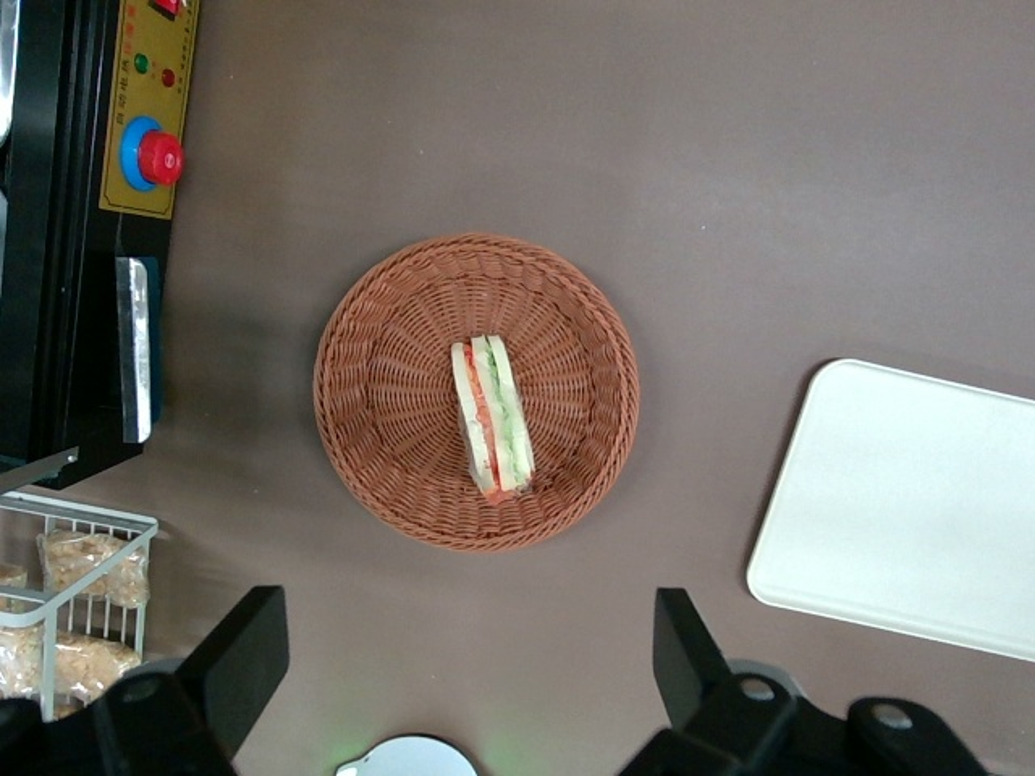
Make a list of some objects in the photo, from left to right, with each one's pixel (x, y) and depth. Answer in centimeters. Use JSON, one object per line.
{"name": "packaged bread", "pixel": [67, 556], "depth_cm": 62.8}
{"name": "white wire basket", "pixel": [68, 610], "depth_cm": 67.0}
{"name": "packaged bread", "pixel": [86, 666], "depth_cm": 64.4}
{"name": "brown wicker basket", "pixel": [384, 396], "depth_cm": 61.3}
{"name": "wrapped sandwich", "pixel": [494, 429], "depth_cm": 52.8}
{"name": "white tray", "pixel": [901, 501], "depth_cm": 62.7}

